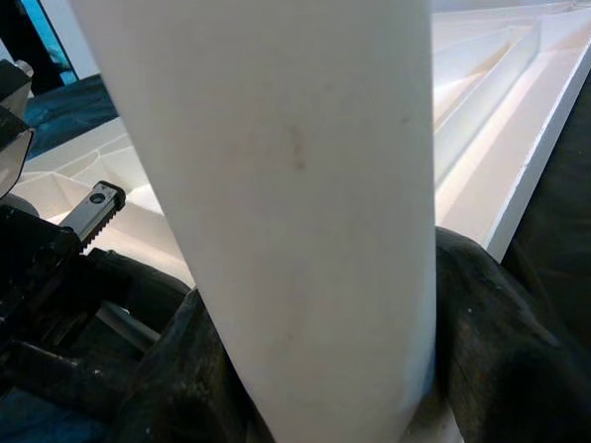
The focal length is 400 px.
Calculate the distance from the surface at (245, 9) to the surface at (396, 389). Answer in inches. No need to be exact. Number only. 2
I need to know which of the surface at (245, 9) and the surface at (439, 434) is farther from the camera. surface at (439, 434)
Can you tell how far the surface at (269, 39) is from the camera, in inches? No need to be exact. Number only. 2
